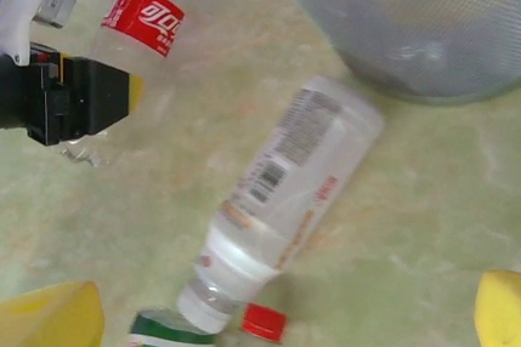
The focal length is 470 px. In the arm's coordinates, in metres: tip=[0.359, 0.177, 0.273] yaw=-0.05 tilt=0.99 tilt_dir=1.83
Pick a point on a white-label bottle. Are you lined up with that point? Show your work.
White-label bottle: at (294, 186)
Going straight down, the gripper lands at: (461, 340)
Gap right in the image ≈ -0.083 m
Gap up in the image ≈ 0.097 m
Image right, in the arm's axes = (cos(yaw), sin(yaw)) = (cos(-0.05), sin(-0.05)) = (0.999, -0.050)
Image up, in the arm's axes = (-sin(yaw), cos(yaw)) = (0.050, 0.999)
Move = gap right × image right + gap up × image up = -0.083 × (0.999, -0.050) + 0.097 × (0.050, 0.999) = (-0.078, 0.101) m
Goal = tip + move = (0.359, 0.177) + (-0.078, 0.101) = (0.281, 0.278) m
Length of the move = √((-0.078)² + 0.101²) = 0.128 m
Lined up (within 0.02 m)? 0.128 ≥ 0.02, so no
